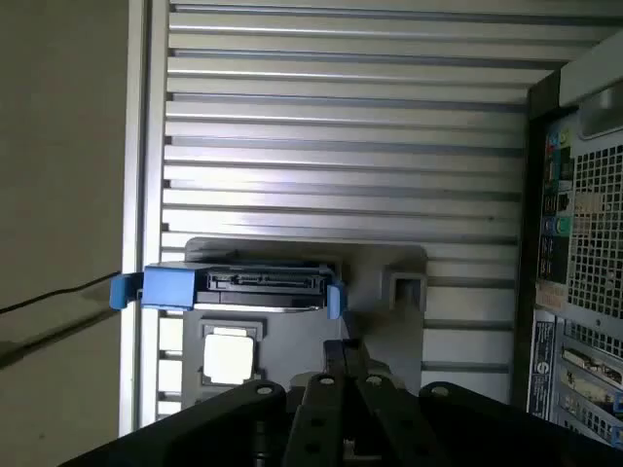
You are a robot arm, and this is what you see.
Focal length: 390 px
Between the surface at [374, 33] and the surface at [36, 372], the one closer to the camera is the surface at [374, 33].
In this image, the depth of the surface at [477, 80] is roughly 346 millimeters.
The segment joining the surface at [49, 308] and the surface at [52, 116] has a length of 592 millimeters.
